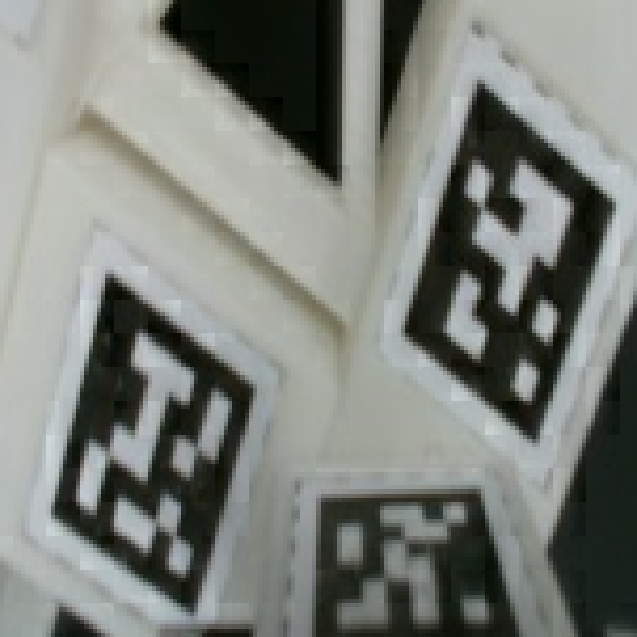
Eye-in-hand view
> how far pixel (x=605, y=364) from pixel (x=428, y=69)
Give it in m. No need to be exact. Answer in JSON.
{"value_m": 0.03}
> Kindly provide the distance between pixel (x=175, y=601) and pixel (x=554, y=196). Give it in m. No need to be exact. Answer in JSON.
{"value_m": 0.06}
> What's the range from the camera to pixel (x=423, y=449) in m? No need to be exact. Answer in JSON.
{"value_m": 0.08}
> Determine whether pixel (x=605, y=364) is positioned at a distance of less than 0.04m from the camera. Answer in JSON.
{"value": false}
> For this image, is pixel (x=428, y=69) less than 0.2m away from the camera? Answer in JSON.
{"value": true}
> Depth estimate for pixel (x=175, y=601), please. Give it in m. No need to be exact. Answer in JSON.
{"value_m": 0.09}
